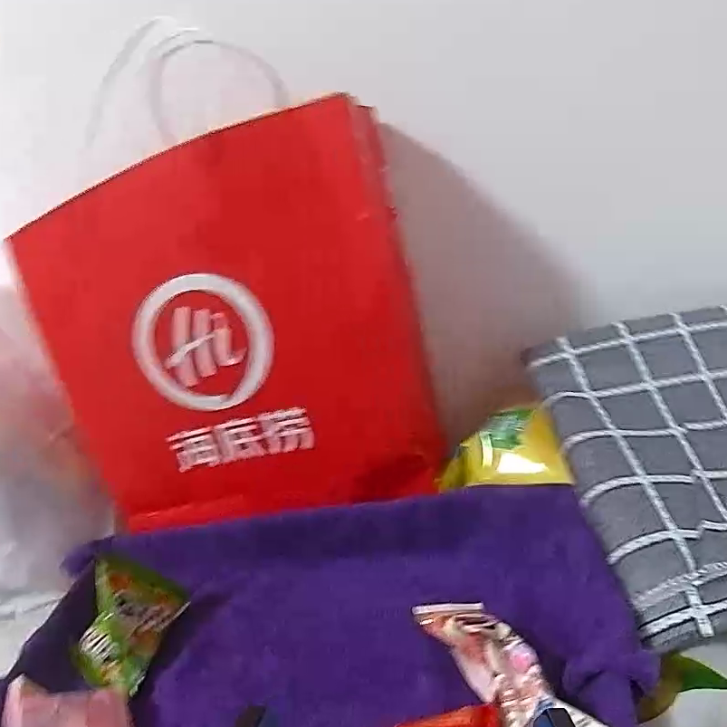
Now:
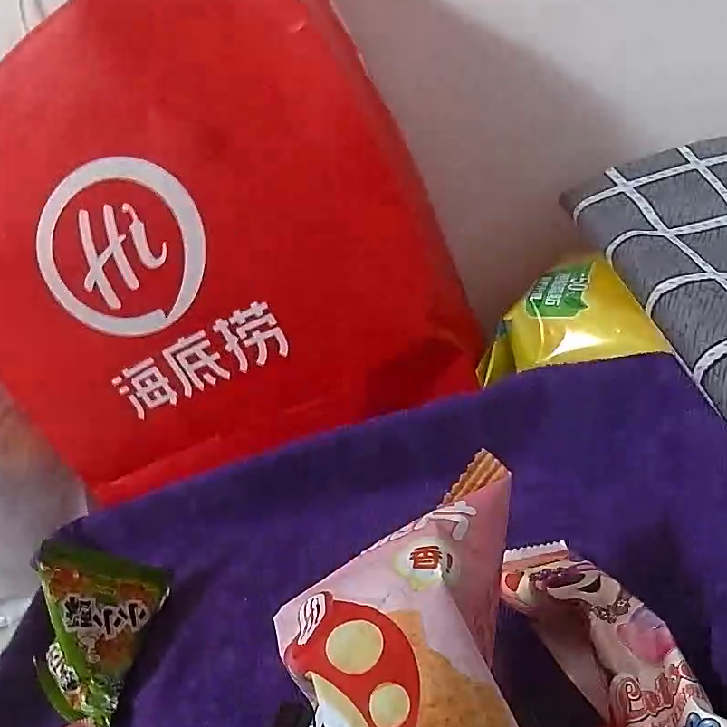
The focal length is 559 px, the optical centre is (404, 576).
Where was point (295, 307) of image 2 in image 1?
[322, 415]
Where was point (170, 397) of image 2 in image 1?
[210, 460]
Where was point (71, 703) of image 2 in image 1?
[102, 674]
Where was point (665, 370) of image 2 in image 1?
[564, 498]
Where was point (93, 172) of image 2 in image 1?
[197, 281]
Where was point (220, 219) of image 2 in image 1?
[284, 342]
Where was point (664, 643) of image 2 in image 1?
[531, 661]
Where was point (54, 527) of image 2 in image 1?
[89, 538]
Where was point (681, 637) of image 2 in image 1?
[543, 660]
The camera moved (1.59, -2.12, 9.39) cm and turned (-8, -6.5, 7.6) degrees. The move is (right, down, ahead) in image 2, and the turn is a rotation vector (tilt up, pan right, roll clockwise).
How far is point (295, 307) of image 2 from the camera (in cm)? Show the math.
Same point in image 1: (322, 415)
Lens distortion: too large to triangulate
Depth by eye ~ 20.0 cm
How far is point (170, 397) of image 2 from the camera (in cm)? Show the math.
Same point in image 1: (210, 460)
Lens distortion: too large to triangulate
Depth by eye ~ 23.6 cm
